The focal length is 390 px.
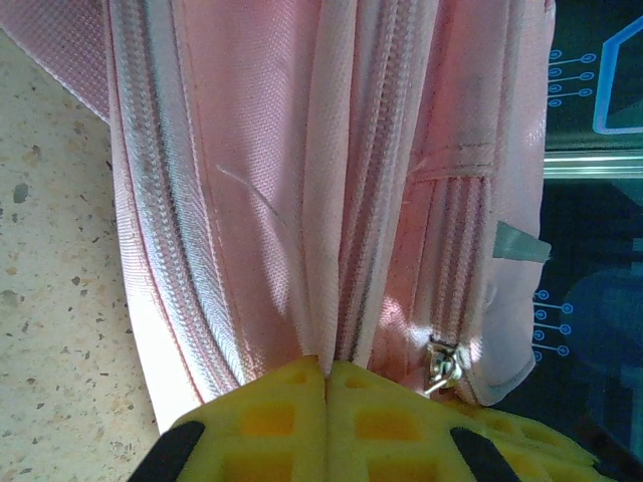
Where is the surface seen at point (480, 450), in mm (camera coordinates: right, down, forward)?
(23, 31, 57)

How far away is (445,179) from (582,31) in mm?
530

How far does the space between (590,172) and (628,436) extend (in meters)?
0.443

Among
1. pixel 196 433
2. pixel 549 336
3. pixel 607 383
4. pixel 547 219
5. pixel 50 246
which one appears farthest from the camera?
pixel 547 219

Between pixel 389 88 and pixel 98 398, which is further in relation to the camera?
pixel 98 398

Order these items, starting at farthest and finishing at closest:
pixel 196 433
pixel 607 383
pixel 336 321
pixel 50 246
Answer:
pixel 607 383 → pixel 50 246 → pixel 336 321 → pixel 196 433

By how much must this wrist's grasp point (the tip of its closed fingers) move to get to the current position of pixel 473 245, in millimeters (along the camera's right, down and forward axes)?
(41, -33, 15)

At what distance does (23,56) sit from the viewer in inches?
4.04

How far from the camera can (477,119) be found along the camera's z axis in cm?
10.6

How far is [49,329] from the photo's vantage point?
0.113 metres

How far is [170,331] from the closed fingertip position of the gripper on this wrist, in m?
0.043

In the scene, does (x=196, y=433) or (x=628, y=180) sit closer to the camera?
(x=196, y=433)

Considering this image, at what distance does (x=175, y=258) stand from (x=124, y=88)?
1.49 inches

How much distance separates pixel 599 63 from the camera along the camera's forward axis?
0.522 m

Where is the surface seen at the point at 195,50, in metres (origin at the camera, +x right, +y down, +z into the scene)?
(-0.027, -0.040, 0.083)

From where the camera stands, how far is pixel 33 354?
0.360ft

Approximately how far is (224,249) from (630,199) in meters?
0.824

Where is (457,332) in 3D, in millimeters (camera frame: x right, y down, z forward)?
(40, 27, 114)

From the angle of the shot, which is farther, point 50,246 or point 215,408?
point 50,246

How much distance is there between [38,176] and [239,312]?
0.230 feet

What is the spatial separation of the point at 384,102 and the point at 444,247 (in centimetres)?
4.8

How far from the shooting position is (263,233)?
9.2 centimetres

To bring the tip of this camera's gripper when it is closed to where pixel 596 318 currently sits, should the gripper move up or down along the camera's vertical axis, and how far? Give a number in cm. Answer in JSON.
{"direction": "down", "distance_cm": 9.9}

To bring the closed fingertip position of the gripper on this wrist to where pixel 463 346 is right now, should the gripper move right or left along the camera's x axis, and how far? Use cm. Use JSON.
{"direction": "right", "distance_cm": 4.1}

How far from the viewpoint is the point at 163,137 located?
8.4cm

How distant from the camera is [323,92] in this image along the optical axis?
78mm

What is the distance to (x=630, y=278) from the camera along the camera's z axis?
2.134 ft
